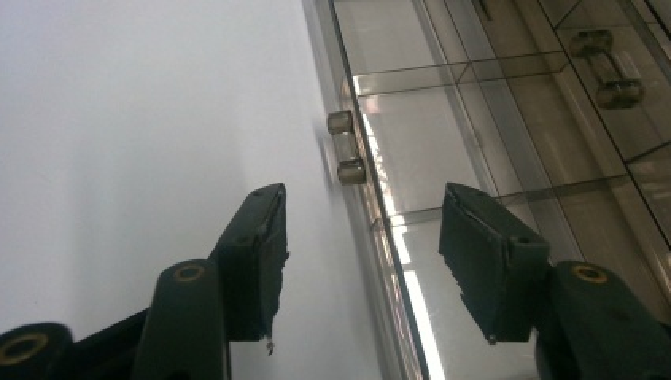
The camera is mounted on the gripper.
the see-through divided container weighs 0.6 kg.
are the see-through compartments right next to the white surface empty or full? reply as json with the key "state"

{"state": "empty"}

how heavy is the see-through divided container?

0.6 kg

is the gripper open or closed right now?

it's open

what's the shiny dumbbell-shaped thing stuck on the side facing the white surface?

it's a small handle.

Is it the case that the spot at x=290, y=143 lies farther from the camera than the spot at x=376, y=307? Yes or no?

yes

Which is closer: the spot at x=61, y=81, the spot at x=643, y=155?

the spot at x=643, y=155

